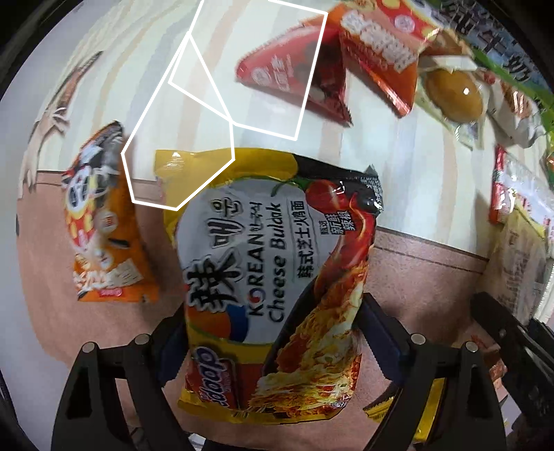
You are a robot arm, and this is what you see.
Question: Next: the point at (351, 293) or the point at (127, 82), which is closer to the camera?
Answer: The point at (351, 293)

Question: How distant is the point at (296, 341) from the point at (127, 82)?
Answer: 9.0 in

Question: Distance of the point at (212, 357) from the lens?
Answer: 3.2 in

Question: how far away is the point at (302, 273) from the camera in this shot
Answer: 3.4 in

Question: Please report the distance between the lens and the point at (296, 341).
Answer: 3.4 in

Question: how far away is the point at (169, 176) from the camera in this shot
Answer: 3.9 in

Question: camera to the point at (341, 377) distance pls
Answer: 3.7 in

